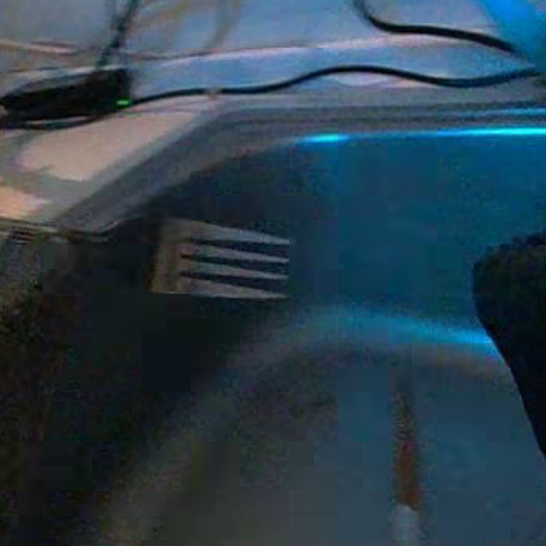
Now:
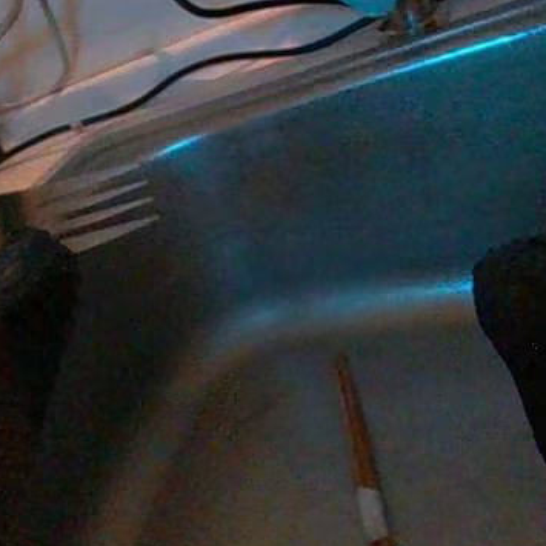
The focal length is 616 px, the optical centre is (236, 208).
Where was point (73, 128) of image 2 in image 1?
[206, 93]
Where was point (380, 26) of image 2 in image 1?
[541, 83]
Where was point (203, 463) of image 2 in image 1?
[251, 435]
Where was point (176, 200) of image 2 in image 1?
[295, 188]
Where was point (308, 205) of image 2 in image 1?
[418, 229]
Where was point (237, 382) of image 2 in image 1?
[298, 372]
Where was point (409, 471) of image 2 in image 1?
[450, 504]
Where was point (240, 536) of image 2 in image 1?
[273, 510]
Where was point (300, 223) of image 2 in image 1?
[405, 244]
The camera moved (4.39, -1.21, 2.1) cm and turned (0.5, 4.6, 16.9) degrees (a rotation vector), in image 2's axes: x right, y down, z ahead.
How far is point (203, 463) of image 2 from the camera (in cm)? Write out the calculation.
Same point in image 1: (251, 435)
Lens distortion: small
Without the rotation = (251, 435) rotated by (-0.5, -4.6, -16.9) degrees = (268, 433)
Parallax in x = 268 − 203 = 65 px
Pixels from centre = 268 − 236 = 32 px
Depth = (focal length × move right − pixels from centre × move ahead) ÷ parallax = (616 × 4.39 − 32 × 2.1) ÷ 65 = (2704.24 − 67.2) ÷ 65 = 2637.04 ÷ 65 = 40.6 cm
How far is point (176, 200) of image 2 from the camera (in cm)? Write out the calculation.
Same point in image 1: (295, 188)
Lens distortion: small
Without the rotation = (295, 188) rotated by (-0.5, -4.6, -16.9) degrees = (239, 184)
Parallax in x = 239 − 176 = 63 px
Pixels from centre = 239 − 236 = 3 px
Depth = (focal length × move right − pixels from centre × move ahead) ÷ parallax = (616 × 4.39 − 3 × 2.1) ÷ 63 = (2704.24 − 6.3) ÷ 63 = 2697.94 ÷ 63 = 42.8 cm
